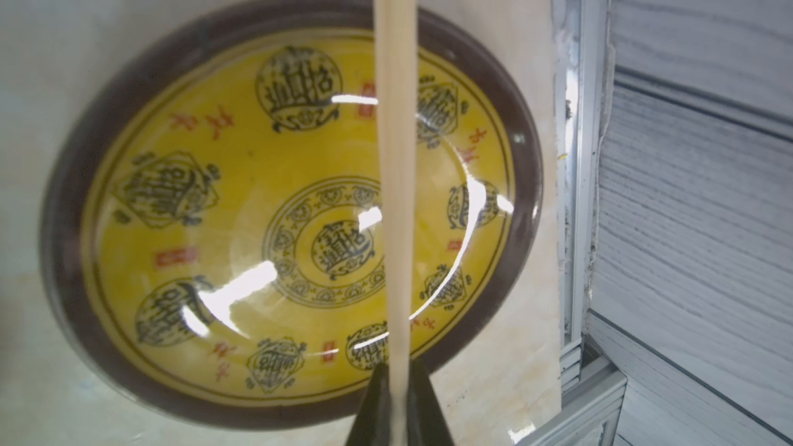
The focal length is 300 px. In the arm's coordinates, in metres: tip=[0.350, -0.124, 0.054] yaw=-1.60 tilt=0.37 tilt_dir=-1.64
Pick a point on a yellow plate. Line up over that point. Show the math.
Yellow plate: at (63, 215)
Where the gripper would land: (372, 287)
Gap right in the image: about -0.077 m
Gap up in the image: about 0.052 m
Image right, in the arm's axes = (cos(yaw), sin(yaw)) = (cos(-1.60), sin(-1.60)) = (-0.029, -1.000)
Image up, in the arm's axes = (-sin(yaw), cos(yaw)) = (1.000, -0.029)
Move = gap right * image right + gap up * image up = -0.077 * (-0.029, -1.000) + 0.052 * (1.000, -0.029) = (0.054, 0.075) m
New position = tip + move = (0.350, -0.124) + (0.054, 0.075) = (0.404, -0.049) m
Length of the move = sqrt(0.054^2 + 0.075^2) = 0.092 m
Already lined up (within 0.02 m)? 0.092 >= 0.02, so no
